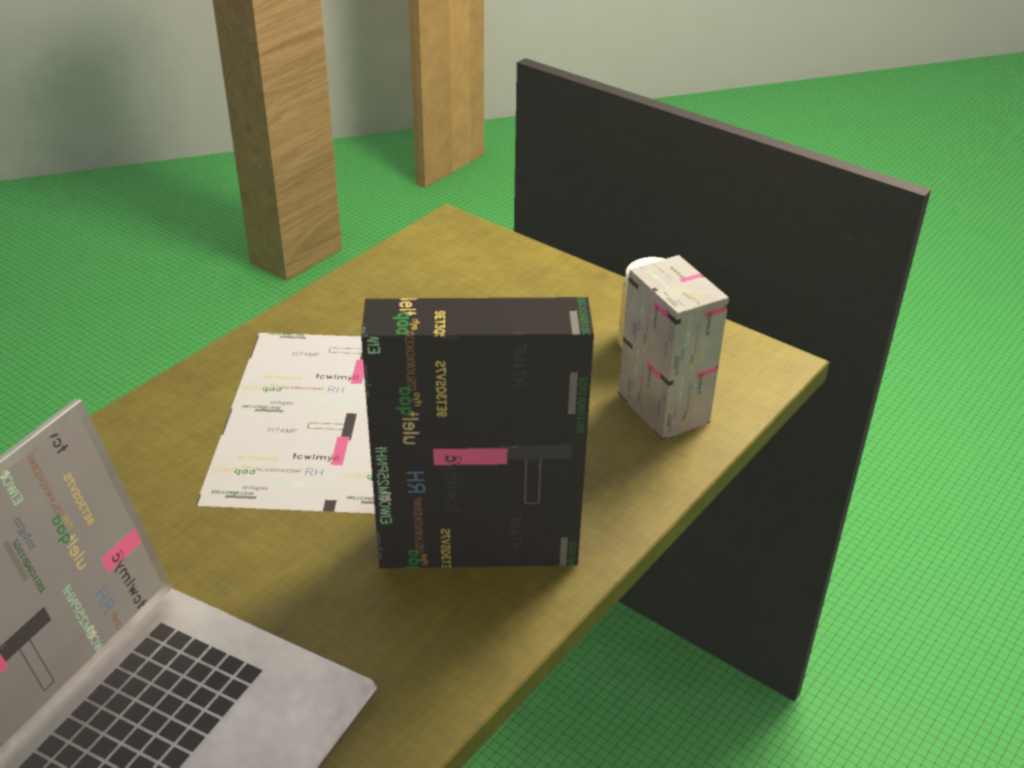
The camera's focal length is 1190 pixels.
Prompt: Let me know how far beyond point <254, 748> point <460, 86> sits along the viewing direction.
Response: Roughly 235.4cm.

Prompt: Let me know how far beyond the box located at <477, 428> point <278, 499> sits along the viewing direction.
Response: Roughly 17.6cm.

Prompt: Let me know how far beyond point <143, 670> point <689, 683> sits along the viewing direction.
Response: Roughly 101.3cm.

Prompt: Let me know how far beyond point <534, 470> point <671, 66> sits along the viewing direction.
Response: Roughly 275.2cm.

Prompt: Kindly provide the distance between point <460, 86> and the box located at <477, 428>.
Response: 244.7cm or so.

